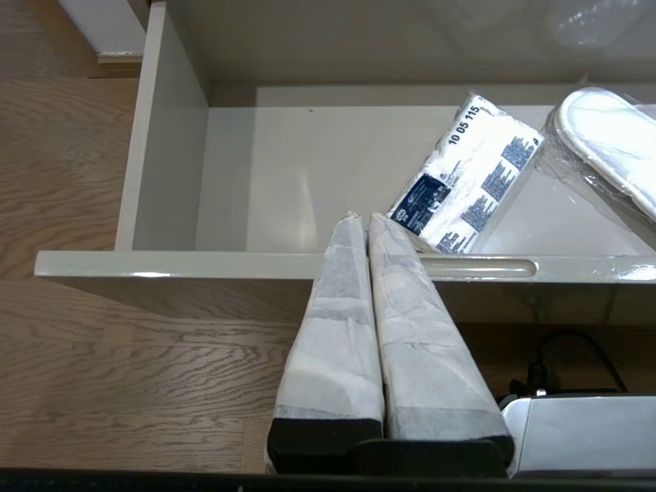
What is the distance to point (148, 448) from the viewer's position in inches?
31.58

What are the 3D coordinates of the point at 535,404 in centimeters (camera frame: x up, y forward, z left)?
(-20.7, 57.8, -27.0)

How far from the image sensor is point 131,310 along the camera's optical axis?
877mm

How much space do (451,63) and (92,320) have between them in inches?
31.25

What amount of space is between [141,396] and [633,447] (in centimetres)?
78.5

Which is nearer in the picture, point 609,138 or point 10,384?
point 609,138

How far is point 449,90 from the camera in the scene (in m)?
0.560

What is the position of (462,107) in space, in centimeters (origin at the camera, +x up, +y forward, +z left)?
(16.2, 52.6, -15.7)

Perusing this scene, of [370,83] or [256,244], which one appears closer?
[256,244]

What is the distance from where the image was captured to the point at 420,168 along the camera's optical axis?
20.01 inches

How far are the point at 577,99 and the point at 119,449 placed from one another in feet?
2.993

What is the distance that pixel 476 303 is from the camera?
1.169 ft

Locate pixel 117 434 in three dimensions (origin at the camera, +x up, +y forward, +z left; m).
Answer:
(-0.350, 0.813, 0.392)

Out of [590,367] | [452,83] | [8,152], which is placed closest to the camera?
[452,83]

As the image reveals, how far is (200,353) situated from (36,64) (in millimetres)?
828

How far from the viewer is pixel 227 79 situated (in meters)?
0.565

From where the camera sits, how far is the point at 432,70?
1.775 feet

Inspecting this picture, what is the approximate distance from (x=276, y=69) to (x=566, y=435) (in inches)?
23.10

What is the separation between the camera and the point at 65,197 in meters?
0.962

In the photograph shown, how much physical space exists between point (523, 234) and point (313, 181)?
0.248 metres

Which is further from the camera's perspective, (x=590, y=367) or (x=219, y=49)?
(x=590, y=367)

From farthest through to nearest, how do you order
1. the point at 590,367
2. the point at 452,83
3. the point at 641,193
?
the point at 590,367, the point at 452,83, the point at 641,193

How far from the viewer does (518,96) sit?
1.822 feet
